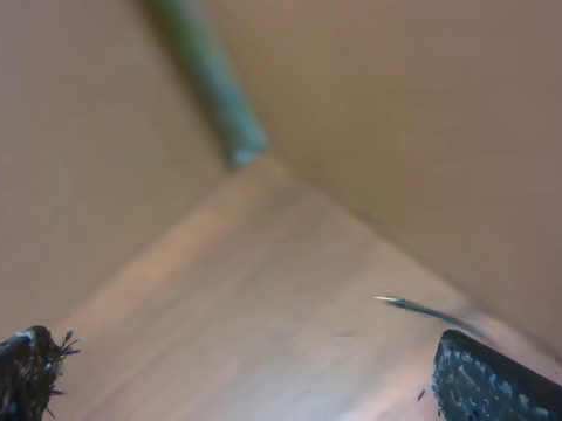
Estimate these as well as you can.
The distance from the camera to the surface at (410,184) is 0.358 m.
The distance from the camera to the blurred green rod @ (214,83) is 0.538 m.
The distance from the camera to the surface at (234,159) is 0.635 m.
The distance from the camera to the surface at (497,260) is 0.337 m.
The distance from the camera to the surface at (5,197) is 0.427 m.
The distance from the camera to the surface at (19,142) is 0.409 m.
